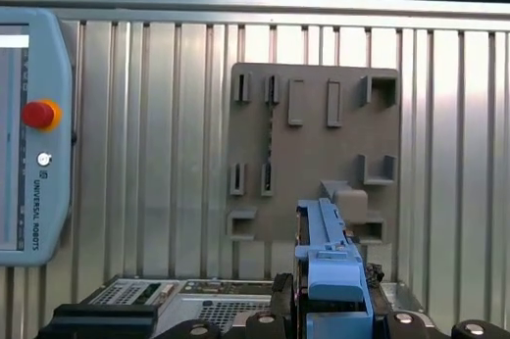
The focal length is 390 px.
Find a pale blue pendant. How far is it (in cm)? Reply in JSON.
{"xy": [51, 57], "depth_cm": 43.5}
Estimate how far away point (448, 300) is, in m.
0.487
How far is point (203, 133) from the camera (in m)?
0.480
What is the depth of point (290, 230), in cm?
47.6
